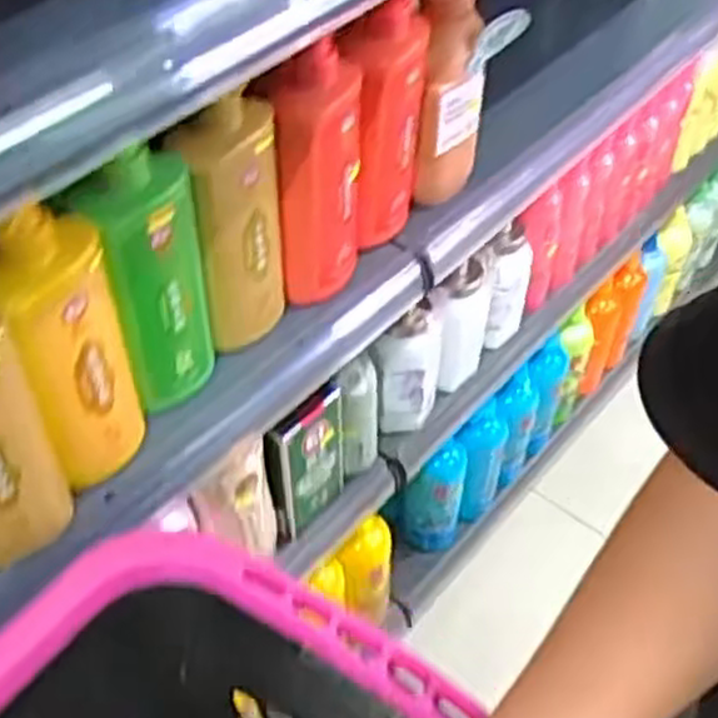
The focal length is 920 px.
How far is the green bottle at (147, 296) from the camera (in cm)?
66.1
